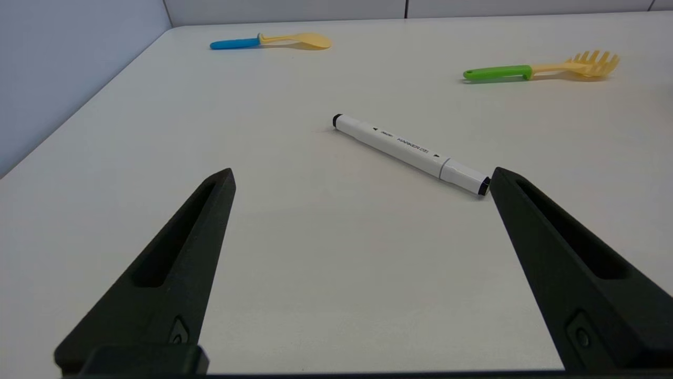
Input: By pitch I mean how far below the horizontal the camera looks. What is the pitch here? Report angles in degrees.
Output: 42 degrees
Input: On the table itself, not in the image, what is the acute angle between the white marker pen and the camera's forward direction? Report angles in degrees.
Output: 46 degrees
